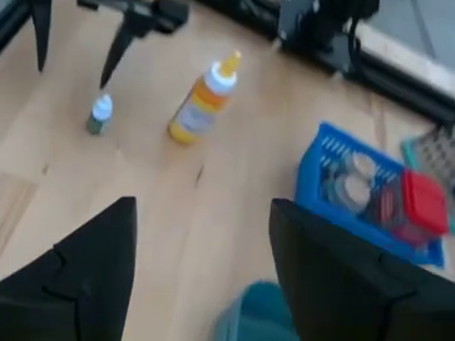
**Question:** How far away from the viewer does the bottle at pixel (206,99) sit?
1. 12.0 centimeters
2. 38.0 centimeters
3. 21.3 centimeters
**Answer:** 2. 38.0 centimeters

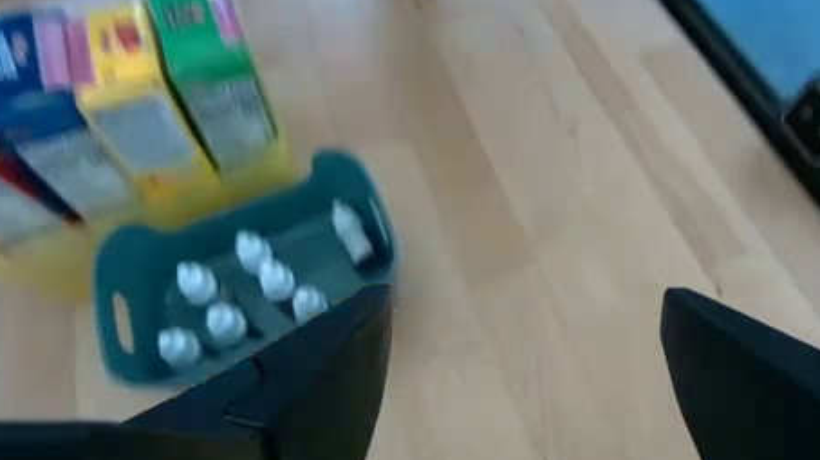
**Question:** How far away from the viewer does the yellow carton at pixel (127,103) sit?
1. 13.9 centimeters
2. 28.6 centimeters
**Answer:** 2. 28.6 centimeters

